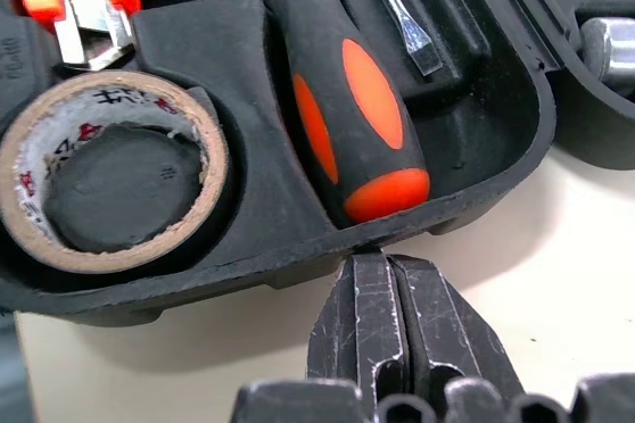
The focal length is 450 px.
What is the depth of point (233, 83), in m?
0.115
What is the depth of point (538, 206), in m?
0.133
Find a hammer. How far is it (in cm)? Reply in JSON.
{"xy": [628, 57], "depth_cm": 13.0}
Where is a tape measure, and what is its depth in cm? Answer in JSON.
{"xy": [72, 112], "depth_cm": 10.9}
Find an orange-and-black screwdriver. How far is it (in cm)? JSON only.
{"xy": [355, 119], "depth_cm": 11.2}
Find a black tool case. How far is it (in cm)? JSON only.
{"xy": [512, 80], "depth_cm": 12.3}
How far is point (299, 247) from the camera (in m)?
0.098
